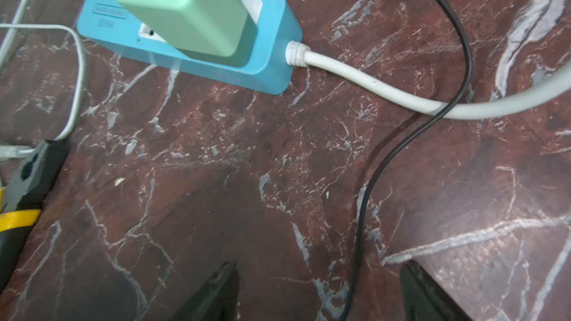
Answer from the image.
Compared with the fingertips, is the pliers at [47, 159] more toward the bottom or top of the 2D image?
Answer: top
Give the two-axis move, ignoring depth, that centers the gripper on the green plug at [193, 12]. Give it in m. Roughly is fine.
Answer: left 0.06, up 0.09
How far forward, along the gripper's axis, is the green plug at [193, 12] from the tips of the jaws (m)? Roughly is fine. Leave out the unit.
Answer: 0.06
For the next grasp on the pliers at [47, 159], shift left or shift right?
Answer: left
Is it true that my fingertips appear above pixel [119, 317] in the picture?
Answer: yes
